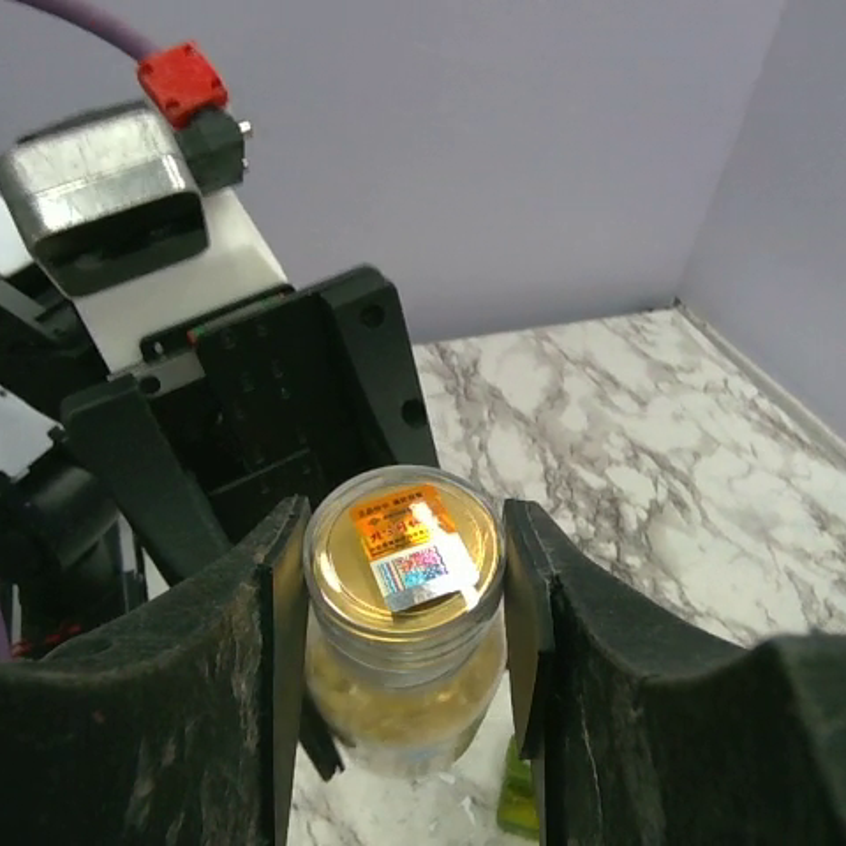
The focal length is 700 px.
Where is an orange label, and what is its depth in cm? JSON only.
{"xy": [399, 520], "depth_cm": 13.9}
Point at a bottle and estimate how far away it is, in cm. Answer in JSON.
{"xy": [402, 559], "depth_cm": 13.3}
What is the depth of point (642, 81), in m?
0.751
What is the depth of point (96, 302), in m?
0.196
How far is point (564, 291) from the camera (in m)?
0.910
